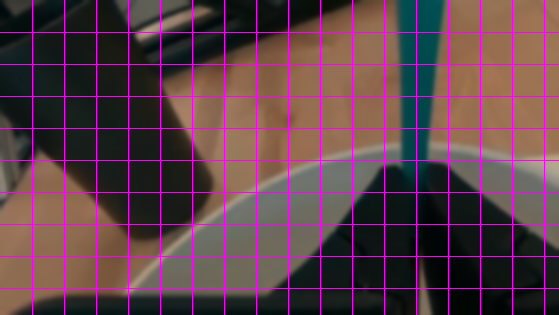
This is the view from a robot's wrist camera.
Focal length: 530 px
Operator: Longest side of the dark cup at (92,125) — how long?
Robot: 14cm
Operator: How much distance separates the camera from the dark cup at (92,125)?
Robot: 25cm
